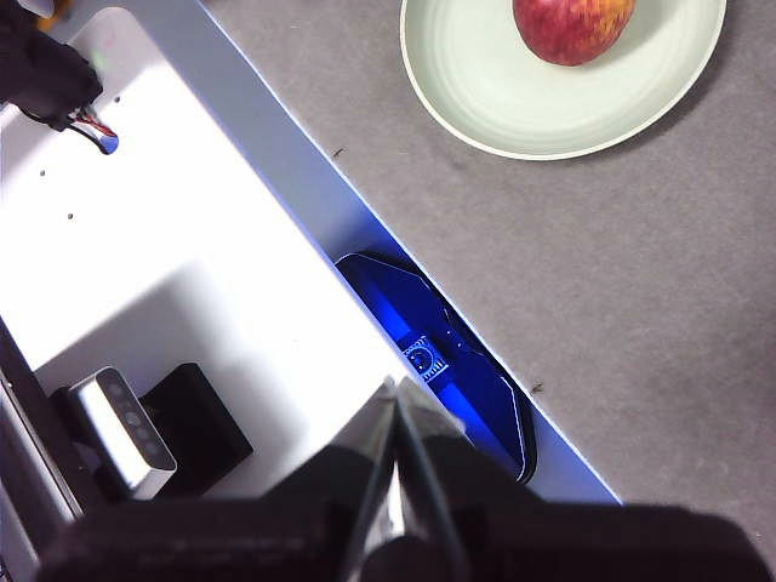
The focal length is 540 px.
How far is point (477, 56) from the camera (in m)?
0.39
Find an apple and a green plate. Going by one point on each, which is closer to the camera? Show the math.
Apple: at (572, 27), depth ≈ 31.5 cm
Green plate: at (509, 103), depth ≈ 37.7 cm
Comparison: 31.5 < 37.7
Closer: apple
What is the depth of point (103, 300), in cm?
43.3
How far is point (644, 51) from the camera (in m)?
0.36
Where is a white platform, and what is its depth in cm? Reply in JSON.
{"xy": [182, 267], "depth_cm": 41.9}
